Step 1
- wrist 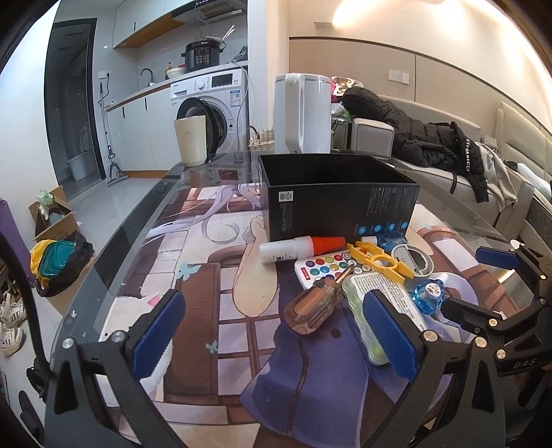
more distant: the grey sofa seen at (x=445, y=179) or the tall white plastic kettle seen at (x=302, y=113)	the grey sofa
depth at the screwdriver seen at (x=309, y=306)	13.2 cm
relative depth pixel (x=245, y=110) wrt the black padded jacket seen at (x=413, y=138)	20.6 cm
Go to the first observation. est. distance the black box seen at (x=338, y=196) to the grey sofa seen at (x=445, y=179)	103.3 cm
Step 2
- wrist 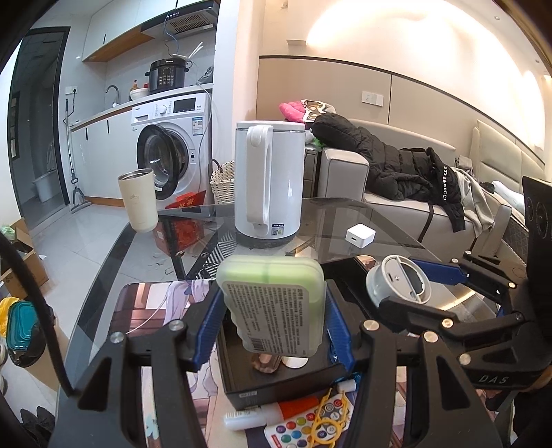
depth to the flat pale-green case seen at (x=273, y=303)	9.9 cm
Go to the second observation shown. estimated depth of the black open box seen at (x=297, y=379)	11.9 cm
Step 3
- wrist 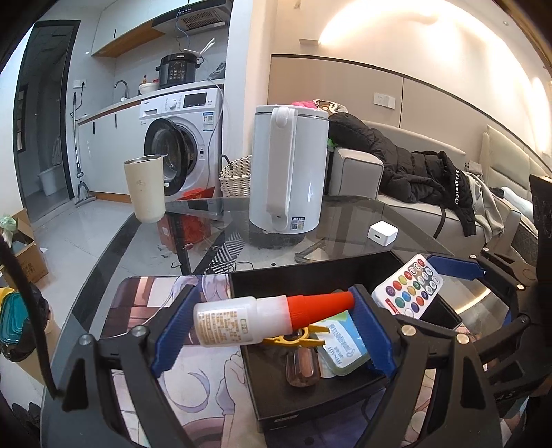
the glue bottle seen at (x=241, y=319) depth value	9.2 cm
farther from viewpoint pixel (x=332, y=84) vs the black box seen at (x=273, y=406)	pixel (x=332, y=84)
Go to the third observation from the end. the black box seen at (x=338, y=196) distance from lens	19.1 cm
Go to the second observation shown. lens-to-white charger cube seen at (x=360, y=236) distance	39.9 cm
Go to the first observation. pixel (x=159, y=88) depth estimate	123.9 cm
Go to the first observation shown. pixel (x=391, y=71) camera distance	110.6 cm
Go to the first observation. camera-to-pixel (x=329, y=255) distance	20.3 cm
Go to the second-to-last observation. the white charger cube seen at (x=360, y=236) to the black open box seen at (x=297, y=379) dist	33.1 cm
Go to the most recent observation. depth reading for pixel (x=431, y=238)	40.6 cm
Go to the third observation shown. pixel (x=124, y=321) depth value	17.7 cm
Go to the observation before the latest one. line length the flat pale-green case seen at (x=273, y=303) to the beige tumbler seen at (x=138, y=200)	39.9 cm
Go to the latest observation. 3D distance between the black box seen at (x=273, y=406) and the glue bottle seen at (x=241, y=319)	10.5 cm
